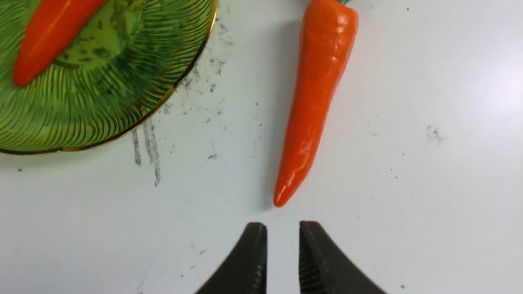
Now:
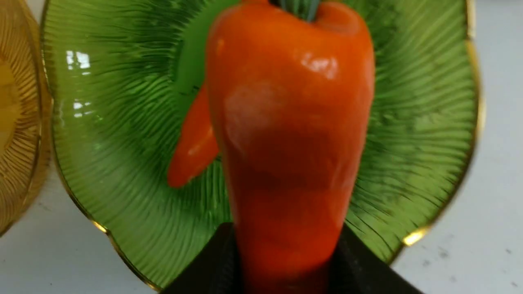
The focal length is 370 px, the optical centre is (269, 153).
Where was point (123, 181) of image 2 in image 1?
out of view
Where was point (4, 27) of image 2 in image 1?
out of view
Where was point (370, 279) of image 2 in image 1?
on the gripper
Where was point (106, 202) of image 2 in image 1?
out of view
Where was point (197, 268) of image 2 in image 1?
on the gripper
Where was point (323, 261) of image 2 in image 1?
on the gripper
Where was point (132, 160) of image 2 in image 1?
out of view
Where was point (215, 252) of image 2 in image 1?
on the gripper
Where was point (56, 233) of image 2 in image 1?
out of view
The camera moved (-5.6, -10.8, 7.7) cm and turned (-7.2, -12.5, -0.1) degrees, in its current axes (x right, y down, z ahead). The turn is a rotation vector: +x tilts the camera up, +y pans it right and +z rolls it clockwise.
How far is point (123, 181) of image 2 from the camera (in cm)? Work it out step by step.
In image 1: out of view, so can't triangulate
Estimated depth ~ 25.0 cm
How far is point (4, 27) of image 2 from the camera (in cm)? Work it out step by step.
In image 1: out of view, so can't triangulate
Estimated depth ~ 28.8 cm
